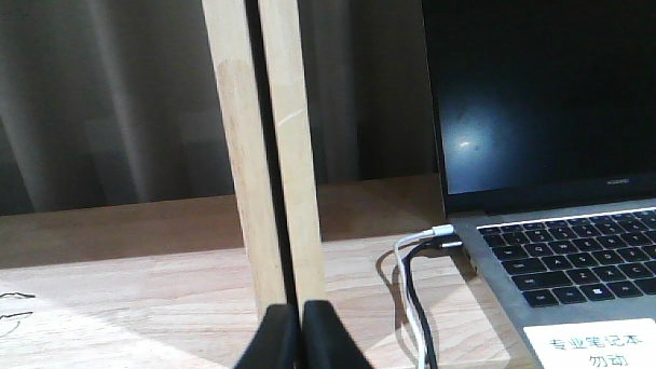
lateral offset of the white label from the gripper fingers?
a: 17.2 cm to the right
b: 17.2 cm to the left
a
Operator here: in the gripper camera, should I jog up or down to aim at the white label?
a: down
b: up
a
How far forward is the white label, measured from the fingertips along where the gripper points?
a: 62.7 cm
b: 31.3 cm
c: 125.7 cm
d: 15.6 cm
d
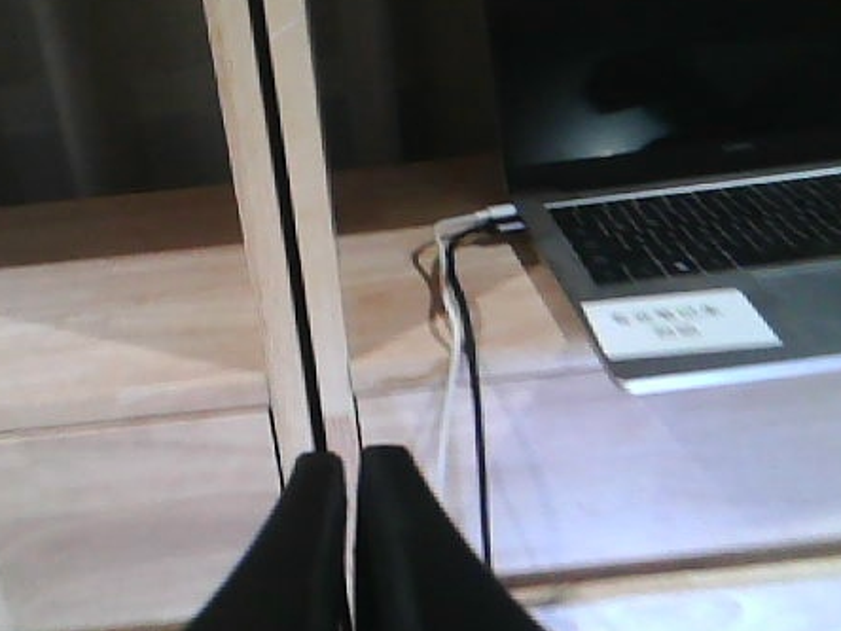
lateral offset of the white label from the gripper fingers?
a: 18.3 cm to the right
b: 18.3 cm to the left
a
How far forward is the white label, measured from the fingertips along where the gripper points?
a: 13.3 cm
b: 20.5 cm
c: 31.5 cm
c
